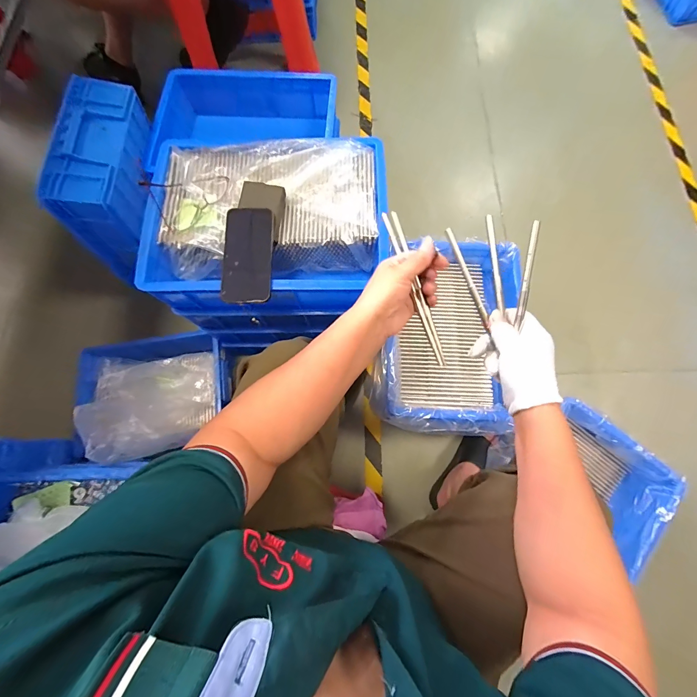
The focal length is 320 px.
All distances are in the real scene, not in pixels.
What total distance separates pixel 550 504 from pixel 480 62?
158.1 cm

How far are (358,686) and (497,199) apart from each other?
1196mm

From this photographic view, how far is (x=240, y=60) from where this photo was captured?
976 millimetres

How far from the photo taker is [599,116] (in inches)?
42.45

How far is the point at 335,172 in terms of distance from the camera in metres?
0.591

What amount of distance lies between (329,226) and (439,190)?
2.164ft

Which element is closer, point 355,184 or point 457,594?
point 457,594

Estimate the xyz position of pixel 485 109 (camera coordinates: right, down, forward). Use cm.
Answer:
(50.1, -87.3, 118.0)

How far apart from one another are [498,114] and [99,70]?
55.01 inches

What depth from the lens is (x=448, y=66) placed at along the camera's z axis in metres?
1.234

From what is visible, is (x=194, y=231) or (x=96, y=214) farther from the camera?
(x=96, y=214)

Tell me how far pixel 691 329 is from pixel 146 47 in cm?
185.7

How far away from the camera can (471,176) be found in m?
1.067

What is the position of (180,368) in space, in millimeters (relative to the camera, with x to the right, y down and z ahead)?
(-406, 48, 794)

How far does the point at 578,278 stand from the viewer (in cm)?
88.2

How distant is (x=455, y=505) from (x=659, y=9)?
6.250 feet

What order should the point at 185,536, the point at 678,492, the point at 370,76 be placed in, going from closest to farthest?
1. the point at 185,536
2. the point at 678,492
3. the point at 370,76

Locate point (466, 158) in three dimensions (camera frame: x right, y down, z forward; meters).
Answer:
(0.400, -0.643, 1.090)

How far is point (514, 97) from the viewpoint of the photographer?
1.180m

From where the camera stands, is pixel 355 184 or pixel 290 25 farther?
pixel 290 25

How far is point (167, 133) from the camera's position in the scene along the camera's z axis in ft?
2.586

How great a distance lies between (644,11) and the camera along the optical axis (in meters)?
1.169

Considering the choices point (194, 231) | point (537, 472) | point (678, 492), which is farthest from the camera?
point (678, 492)
